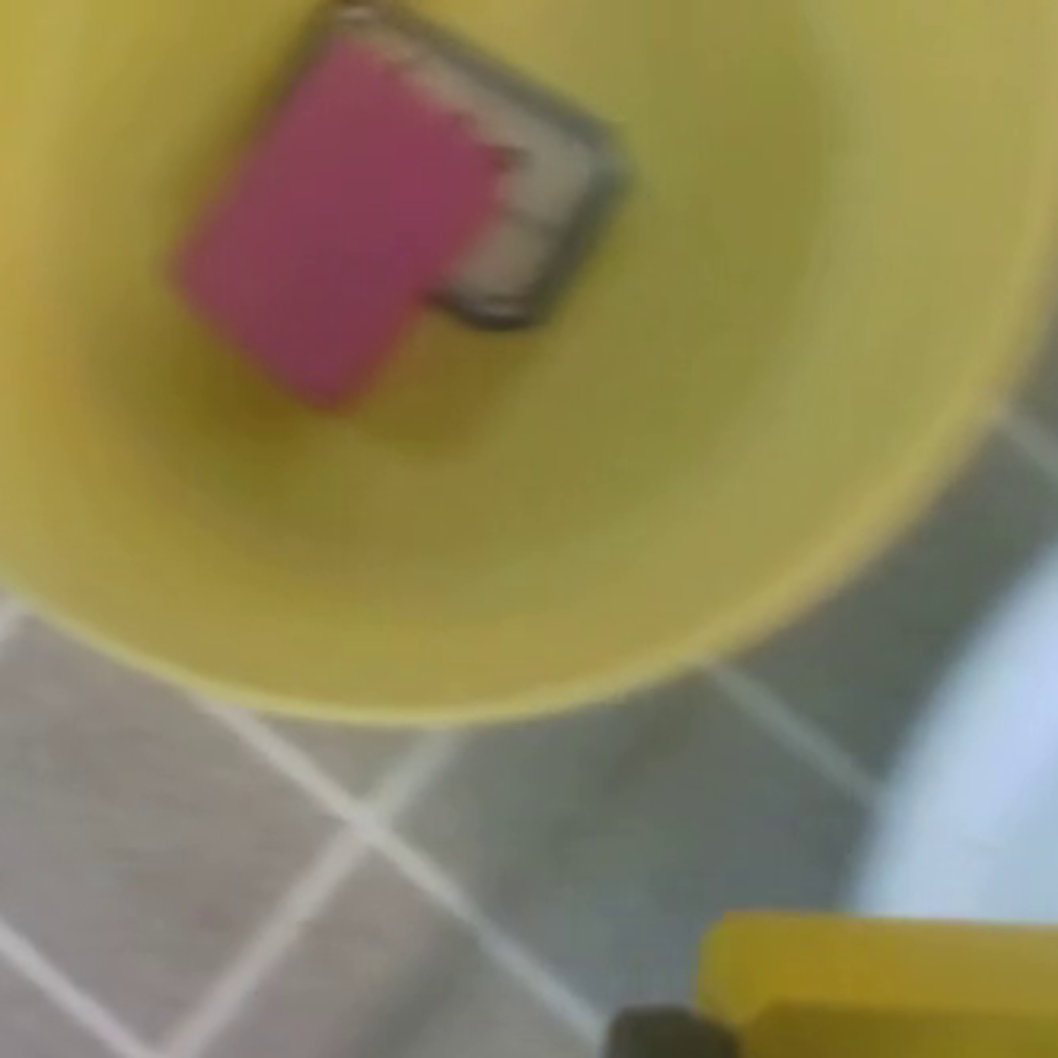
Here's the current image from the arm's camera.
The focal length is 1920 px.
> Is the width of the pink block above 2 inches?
no
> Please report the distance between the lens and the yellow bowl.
around 8.3 inches
